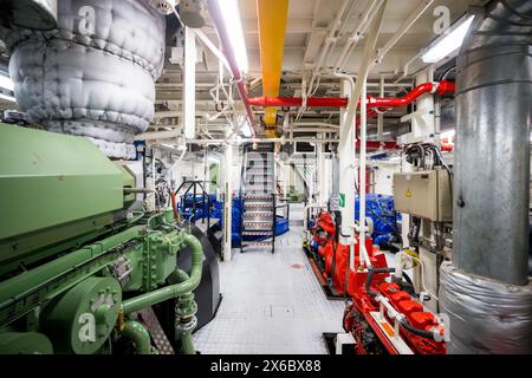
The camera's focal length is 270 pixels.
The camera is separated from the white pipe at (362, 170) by two hundred seventy-eight centimetres.
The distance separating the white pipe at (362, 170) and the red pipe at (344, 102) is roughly one hundred eighteen centimetres.
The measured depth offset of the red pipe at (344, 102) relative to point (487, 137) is two hundred two centimetres.
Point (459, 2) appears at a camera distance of two hundred sixty centimetres.
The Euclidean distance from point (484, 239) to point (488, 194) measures twenty-five centimetres.
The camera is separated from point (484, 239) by one hundred fifty-one centimetres.
